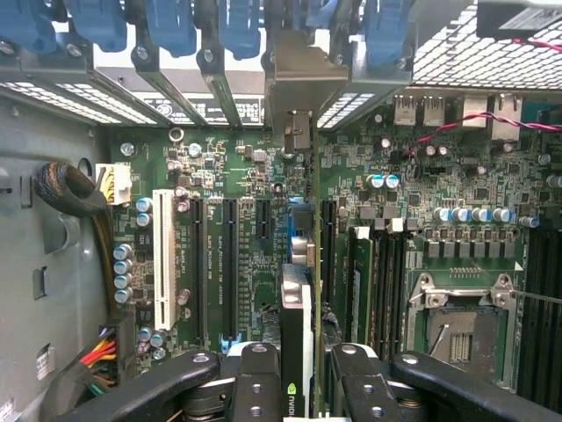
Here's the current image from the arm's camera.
Q1. What distance separates the surface at (184, 192) from the camera, in inches? Return JSON.
A1. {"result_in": 8.2}

Q2. Of the surface at (93, 89) and the surface at (201, 206), which lies nearer to the camera? Return JSON.
A2. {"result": "surface at (93, 89)"}

Q3. In three-dimensional space, how far apart are the surface at (183, 304) and the surface at (51, 47), in inches? Return JSON.
A3. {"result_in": 6.4}

Q4. is the surface at (51, 47) closer than 7 inches to the camera
Return JSON.
A4. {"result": true}

Q5. In terms of distance from the camera, does the surface at (183, 304) exceed the surface at (71, 197)? Return JSON.
A5. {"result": true}

Q6. Please report the distance between the lens and the surface at (246, 296). In inches, please. Return JSON.
A6. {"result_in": 8.9}

